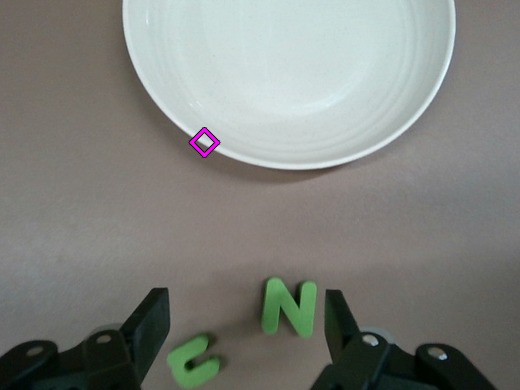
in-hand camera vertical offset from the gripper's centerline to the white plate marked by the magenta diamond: 3.4 inches up
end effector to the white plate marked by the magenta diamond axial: 1.0 inches
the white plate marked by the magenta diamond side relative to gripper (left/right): left
